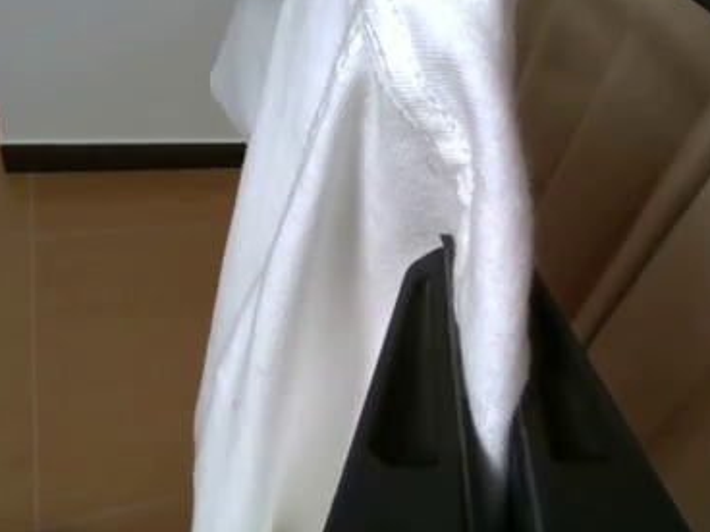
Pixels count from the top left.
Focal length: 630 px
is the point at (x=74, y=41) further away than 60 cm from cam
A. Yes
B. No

A.

